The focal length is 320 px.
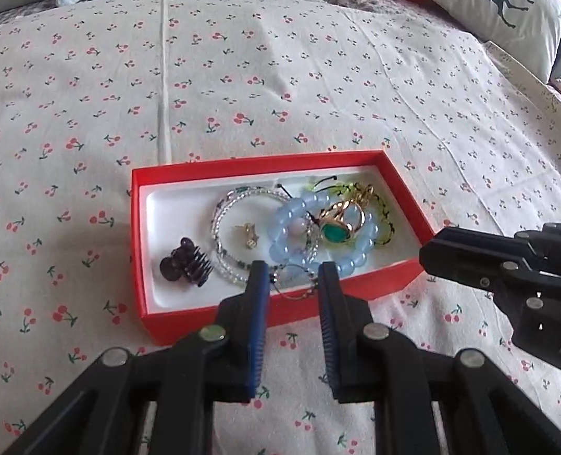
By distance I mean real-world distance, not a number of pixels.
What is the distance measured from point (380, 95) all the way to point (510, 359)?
1.102 feet

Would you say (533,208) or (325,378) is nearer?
(325,378)

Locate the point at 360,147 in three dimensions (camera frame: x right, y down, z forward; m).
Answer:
(0.077, -0.076, 0.296)

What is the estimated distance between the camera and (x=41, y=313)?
15.8cm

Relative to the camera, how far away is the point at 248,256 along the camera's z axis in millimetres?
183

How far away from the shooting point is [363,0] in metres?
0.58

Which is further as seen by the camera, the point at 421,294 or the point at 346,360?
the point at 421,294

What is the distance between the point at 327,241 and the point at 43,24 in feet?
1.42

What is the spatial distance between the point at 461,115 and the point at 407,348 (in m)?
0.43

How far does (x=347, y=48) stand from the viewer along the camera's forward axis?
1.270ft

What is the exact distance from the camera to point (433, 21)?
58.9 cm

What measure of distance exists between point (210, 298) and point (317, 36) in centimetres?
37.4

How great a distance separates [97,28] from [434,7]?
0.80 meters

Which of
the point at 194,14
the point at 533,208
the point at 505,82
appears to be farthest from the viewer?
the point at 505,82

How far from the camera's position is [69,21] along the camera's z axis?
28.0 centimetres

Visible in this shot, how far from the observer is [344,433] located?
0.536 feet

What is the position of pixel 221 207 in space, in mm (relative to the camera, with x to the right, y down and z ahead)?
(-36, -12, 195)

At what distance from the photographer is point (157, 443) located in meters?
0.05

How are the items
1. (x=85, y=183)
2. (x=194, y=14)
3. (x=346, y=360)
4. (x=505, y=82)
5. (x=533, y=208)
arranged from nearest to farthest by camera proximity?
(x=346, y=360)
(x=85, y=183)
(x=533, y=208)
(x=194, y=14)
(x=505, y=82)

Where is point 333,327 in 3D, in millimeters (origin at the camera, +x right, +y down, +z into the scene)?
(15, 28, 86)

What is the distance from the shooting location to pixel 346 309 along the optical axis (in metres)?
0.09

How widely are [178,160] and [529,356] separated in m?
0.34

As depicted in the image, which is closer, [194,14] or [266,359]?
[266,359]
